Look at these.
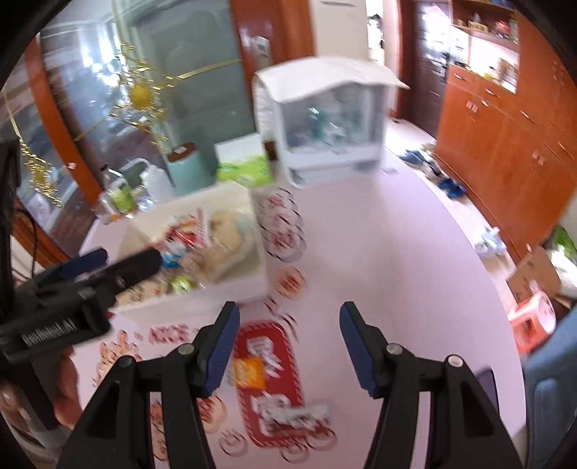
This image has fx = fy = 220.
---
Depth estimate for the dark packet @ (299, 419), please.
It's 23.9 centimeters away.

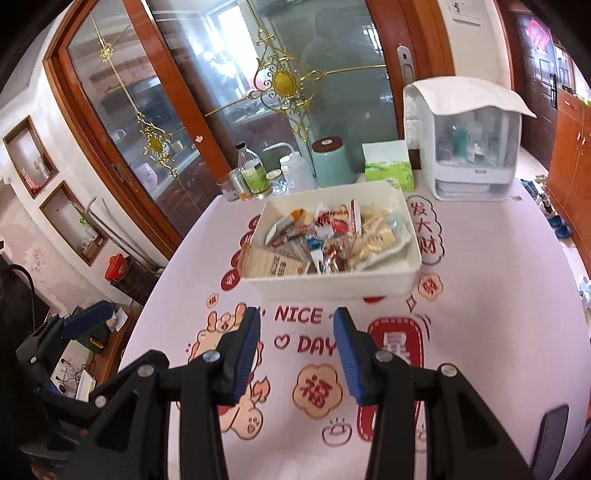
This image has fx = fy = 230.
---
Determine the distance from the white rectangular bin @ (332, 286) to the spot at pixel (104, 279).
Looks like 163.8 centimeters.

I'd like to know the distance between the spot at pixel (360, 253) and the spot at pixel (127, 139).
Looks like 115.3 centimeters.

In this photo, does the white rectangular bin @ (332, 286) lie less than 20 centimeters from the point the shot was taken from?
no

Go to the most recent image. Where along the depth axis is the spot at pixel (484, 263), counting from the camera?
Close to 32.8 centimeters.

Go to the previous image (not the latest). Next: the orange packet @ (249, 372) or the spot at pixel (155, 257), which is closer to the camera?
Going with the spot at pixel (155, 257).

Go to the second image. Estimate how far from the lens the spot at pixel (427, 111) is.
32.5 centimeters from the camera.

